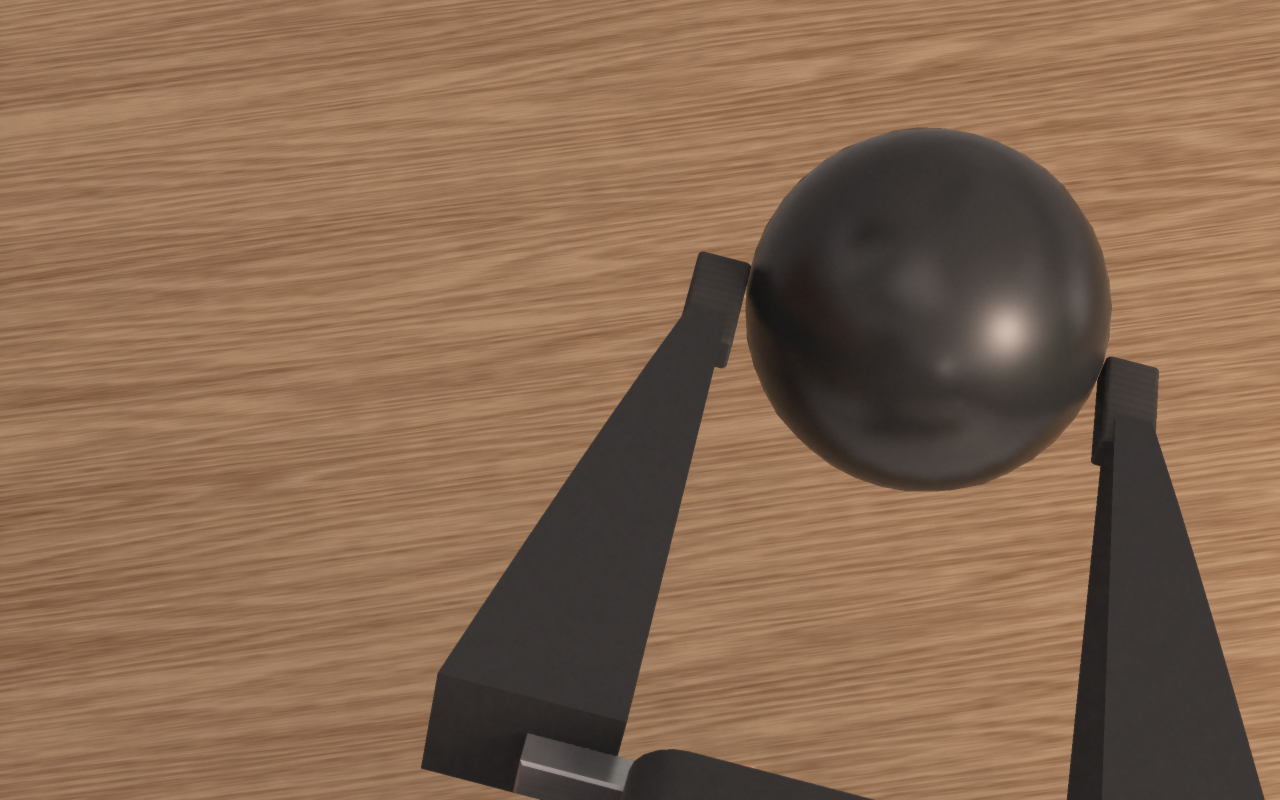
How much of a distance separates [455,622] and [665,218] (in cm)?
51.7

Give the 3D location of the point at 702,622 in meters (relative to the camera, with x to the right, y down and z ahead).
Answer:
(0.052, 0.185, 2.013)

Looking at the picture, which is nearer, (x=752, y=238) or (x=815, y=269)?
(x=815, y=269)

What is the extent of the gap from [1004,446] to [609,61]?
2.13m

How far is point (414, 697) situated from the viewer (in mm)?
1983

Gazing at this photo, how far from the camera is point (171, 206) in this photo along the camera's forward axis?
2420 millimetres

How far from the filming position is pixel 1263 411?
2.13 m

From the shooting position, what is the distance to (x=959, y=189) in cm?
41.8

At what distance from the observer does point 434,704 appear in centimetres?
35.8

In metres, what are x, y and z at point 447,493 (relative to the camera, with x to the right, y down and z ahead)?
(-0.170, 0.082, 2.132)

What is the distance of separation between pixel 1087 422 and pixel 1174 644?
69.85 inches

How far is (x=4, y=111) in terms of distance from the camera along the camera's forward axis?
254.3 centimetres

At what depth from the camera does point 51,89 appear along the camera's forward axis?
256.3cm

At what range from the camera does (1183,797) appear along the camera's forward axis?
1.184ft

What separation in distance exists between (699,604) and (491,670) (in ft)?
5.51

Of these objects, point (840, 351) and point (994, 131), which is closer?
point (840, 351)

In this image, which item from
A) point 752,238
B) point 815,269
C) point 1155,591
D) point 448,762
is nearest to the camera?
point 448,762
